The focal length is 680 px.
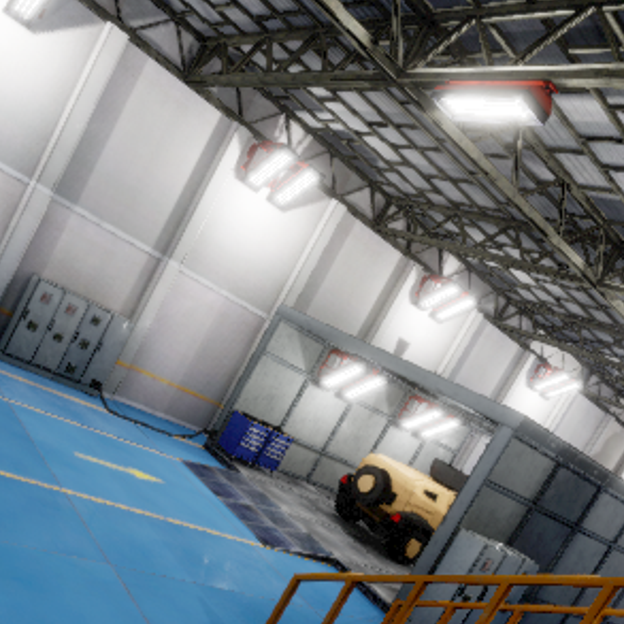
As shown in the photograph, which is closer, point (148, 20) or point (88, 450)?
point (88, 450)

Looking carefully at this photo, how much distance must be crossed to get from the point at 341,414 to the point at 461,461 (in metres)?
9.46

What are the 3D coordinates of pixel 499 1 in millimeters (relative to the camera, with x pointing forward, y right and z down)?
(10686, 2499, -4208)

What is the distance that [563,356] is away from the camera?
30430mm

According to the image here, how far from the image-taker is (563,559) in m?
15.3

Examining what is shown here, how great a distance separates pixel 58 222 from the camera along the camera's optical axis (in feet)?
53.6

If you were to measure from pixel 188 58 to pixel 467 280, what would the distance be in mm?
12846

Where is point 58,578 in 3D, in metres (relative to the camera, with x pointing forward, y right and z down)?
(7.16, -2.91, 3.05)

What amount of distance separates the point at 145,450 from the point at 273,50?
9.39m

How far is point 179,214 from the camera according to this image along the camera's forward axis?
18212mm

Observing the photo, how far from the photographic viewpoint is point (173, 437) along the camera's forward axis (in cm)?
1766

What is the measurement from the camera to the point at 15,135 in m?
15.3

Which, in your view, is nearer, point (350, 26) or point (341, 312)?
point (350, 26)

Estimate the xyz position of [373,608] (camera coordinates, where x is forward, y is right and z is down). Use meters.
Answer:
(12.64, 1.16, 5.71)

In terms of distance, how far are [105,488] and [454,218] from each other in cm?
1318

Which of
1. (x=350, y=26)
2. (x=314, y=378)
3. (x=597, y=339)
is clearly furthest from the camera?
(x=597, y=339)

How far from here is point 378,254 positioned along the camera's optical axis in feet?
74.5

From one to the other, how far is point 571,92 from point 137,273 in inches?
424

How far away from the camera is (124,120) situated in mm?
16754

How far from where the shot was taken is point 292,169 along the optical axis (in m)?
19.8

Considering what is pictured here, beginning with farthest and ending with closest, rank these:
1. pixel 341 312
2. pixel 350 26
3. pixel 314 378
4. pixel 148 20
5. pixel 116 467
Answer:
pixel 341 312 → pixel 314 378 → pixel 148 20 → pixel 116 467 → pixel 350 26

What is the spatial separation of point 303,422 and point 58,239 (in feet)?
28.4

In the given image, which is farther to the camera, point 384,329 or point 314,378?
point 384,329
